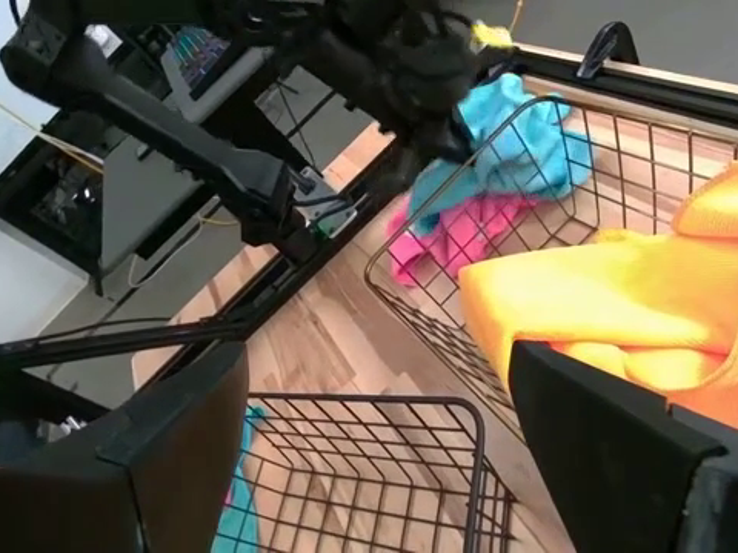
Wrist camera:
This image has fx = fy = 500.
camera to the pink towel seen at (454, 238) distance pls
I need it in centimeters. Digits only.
53.1
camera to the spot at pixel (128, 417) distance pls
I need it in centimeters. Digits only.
6.9
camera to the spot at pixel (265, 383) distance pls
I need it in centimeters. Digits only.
61.8
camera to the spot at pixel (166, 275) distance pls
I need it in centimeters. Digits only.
298.6
